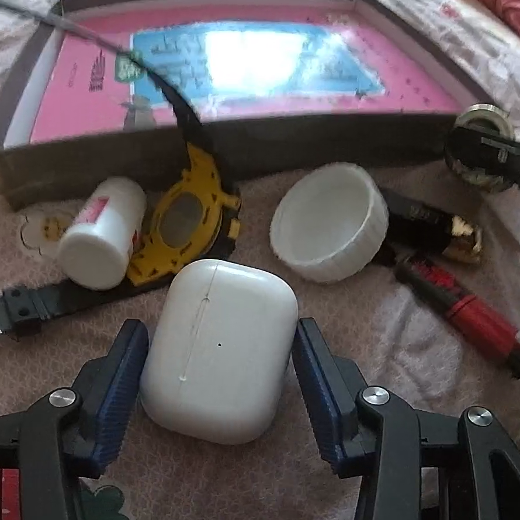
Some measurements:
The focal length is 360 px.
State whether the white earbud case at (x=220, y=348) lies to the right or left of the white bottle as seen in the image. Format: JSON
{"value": "right"}
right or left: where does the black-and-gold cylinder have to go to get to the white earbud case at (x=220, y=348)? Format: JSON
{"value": "left"}
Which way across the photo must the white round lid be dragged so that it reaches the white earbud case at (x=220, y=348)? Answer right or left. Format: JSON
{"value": "left"}
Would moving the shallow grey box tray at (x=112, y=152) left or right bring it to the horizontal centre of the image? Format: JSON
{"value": "right"}
